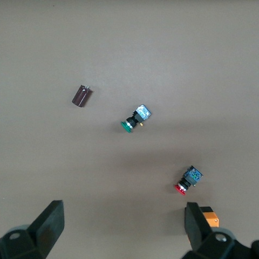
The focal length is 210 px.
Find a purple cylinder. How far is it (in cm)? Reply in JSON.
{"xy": [82, 95], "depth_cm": 53.1}
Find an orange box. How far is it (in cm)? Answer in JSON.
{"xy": [212, 218], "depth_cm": 54.7}
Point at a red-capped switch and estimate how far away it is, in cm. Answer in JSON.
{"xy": [188, 182], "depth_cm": 56.7}
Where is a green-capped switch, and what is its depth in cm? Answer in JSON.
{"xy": [135, 120], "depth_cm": 54.2}
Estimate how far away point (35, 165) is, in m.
0.586
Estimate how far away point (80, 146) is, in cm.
57.6
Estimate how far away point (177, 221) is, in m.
0.609
